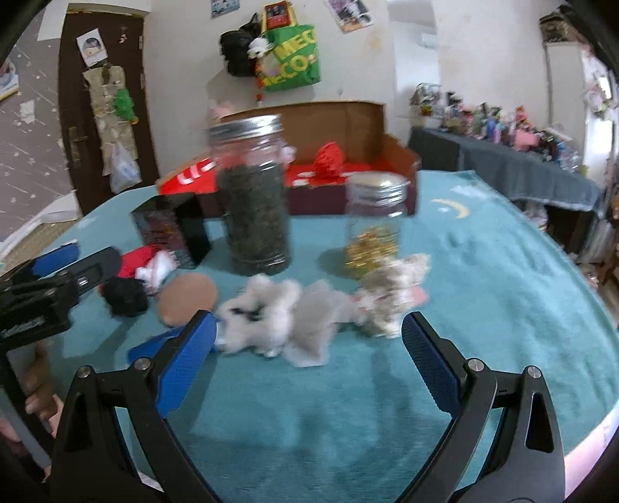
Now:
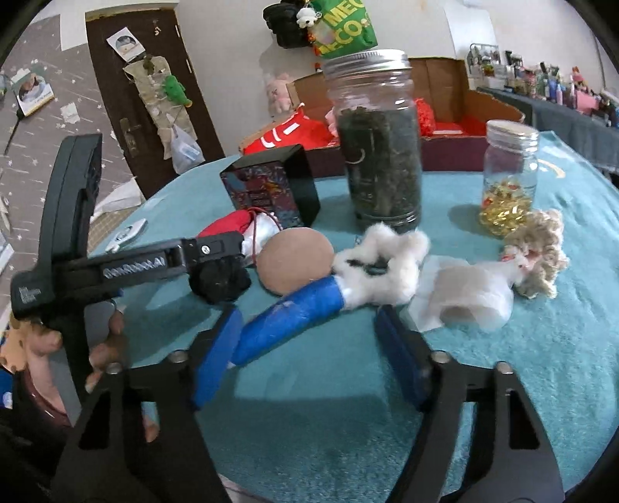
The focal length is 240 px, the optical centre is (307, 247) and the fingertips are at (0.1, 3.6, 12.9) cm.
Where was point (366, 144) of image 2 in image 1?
[233, 201]
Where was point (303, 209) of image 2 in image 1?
[193, 249]
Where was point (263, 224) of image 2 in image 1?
[162, 260]
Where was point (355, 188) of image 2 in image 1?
[230, 235]
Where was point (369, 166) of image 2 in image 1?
[239, 218]
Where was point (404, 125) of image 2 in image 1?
[268, 183]
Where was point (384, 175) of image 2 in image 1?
[248, 226]
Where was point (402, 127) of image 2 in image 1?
[266, 185]
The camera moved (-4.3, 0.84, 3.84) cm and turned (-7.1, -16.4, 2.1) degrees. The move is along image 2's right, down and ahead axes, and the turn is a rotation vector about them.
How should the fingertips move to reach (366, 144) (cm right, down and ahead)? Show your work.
Match in image 1: (233, 201)
Lens distortion: too large to triangulate
Estimated depth ≈ 13.2 cm
Right of the camera ≈ 3.6 cm
Down from the camera ≈ -6.2 cm
From the fingertips = (right, down, depth) - fingertips = (3.6, -6.2, 13.2) - (0.1, 3.6, 12.9) = (3.5, -9.8, 0.3) cm
Between the fingers? no
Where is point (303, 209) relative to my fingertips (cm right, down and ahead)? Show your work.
Match in image 1: (193, 249)
Lens distortion: too large to triangulate
Estimated depth ≈ 19.5 cm
Right of the camera = (x - centre x) * depth / focal length = (303 - 307) * 19.5 / 240 = -0.3 cm
Down from the camera = (y - centre y) * depth / focal length = (209 - 247) * 19.5 / 240 = -3.1 cm
From the fingertips = (right, down, depth) - fingertips = (-0.3, -3.1, 19.5) - (0.1, 3.6, 12.9) = (-0.4, -6.7, 6.6) cm
Between the fingers? no
